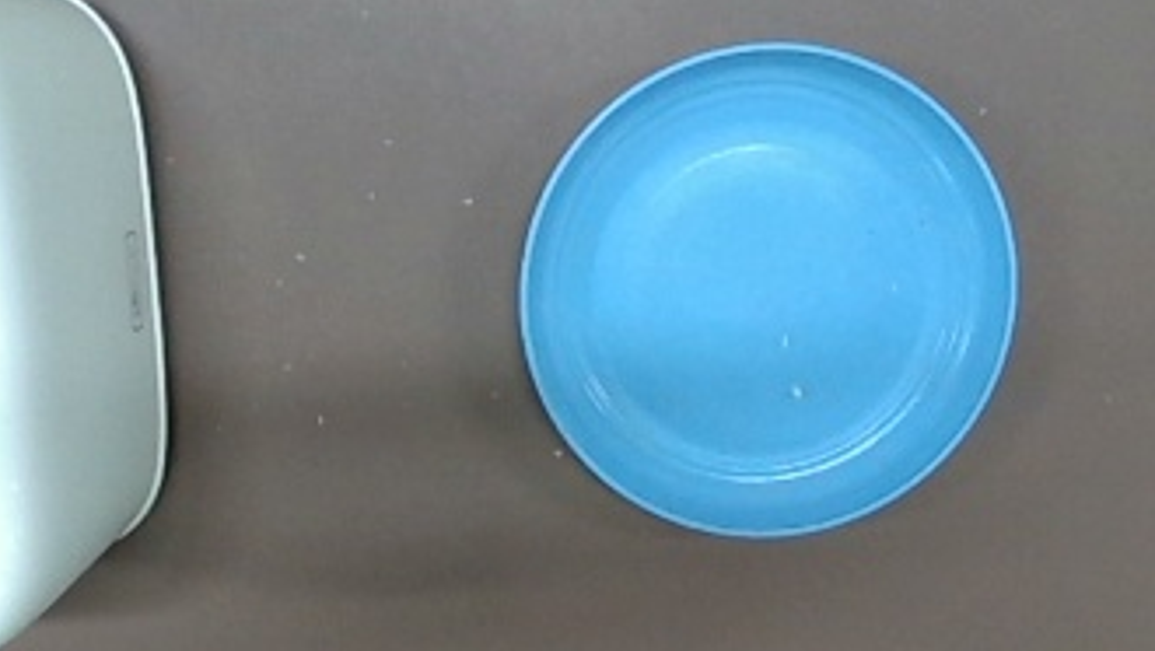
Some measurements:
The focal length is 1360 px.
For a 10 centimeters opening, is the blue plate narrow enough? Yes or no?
no
